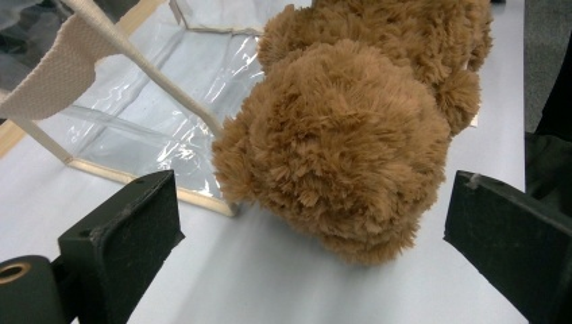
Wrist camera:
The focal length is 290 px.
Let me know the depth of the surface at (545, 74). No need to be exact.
~109 centimeters
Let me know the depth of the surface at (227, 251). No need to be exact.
~24 centimeters
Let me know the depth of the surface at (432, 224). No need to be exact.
~22 centimeters
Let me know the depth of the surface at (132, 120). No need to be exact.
~33 centimeters
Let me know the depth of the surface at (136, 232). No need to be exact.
~7 centimeters
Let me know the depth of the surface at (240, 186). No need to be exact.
~18 centimeters
